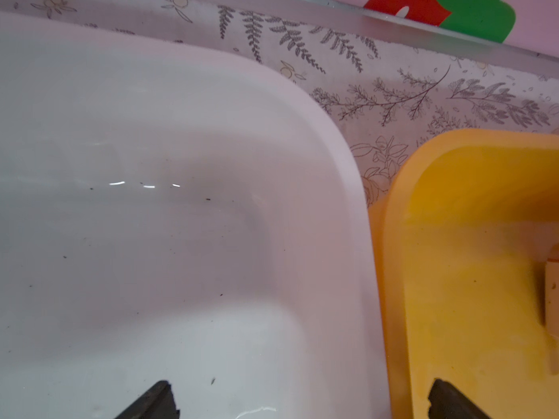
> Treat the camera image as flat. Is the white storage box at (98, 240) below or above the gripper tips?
Above
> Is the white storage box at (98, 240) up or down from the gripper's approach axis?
Up
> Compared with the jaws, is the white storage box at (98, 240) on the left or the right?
Left
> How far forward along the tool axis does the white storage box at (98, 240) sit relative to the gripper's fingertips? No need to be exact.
2 in
